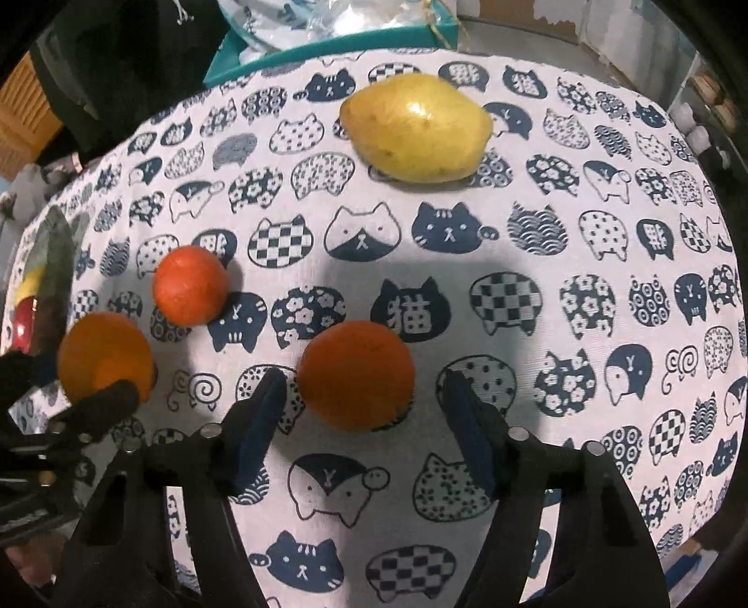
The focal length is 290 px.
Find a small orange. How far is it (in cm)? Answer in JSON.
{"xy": [356, 372], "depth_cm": 9.7}
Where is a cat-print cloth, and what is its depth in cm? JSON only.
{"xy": [572, 277], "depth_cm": 12.8}
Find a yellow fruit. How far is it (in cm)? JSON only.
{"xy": [411, 125], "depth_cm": 11.2}
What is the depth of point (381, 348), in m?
0.10
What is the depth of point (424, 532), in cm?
9.7
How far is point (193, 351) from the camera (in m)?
0.15
